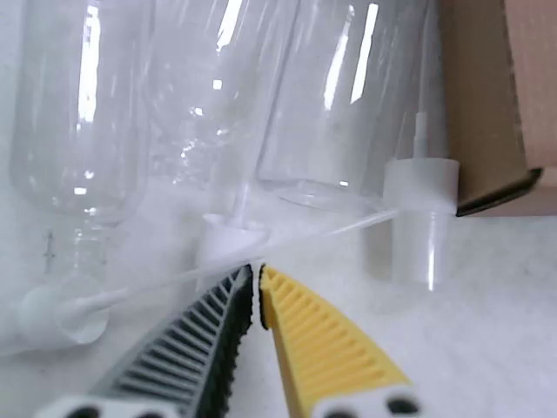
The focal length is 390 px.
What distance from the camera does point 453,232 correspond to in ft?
0.449

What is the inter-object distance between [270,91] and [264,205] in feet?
0.146

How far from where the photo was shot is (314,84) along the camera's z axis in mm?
150

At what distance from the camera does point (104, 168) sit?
0.151 meters

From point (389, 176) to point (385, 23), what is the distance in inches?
2.39

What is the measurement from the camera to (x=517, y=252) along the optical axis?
13.4cm

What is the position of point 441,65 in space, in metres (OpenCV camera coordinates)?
(0.062, -0.054, 0.148)

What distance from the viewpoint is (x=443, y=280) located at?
0.430 ft

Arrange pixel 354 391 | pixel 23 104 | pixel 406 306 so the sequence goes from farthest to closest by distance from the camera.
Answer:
pixel 23 104 > pixel 406 306 > pixel 354 391

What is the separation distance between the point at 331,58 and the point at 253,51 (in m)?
0.030

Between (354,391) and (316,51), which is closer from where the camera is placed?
(354,391)

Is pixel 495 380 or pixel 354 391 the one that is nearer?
pixel 354 391

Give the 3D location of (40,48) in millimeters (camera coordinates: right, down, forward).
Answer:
(-98, -66, 162)

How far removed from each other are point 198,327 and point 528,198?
9.4 centimetres

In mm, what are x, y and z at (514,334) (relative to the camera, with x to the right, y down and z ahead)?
(78, 41, 129)

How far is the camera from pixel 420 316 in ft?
0.436

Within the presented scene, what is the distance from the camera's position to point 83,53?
16.1cm

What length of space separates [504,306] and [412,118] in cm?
7.2

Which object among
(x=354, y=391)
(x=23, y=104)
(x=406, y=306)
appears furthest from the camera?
(x=23, y=104)

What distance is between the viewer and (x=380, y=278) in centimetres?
13.6

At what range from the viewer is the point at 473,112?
0.125 metres

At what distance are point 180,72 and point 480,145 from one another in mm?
112

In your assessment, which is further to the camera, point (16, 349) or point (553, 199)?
point (16, 349)
